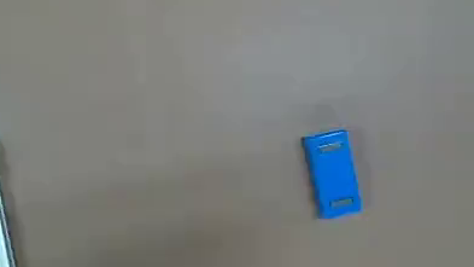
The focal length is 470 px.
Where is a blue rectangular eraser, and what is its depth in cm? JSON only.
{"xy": [327, 150], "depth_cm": 59.5}
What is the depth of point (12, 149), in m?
0.62
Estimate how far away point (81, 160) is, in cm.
62.4
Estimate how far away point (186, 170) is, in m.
0.63
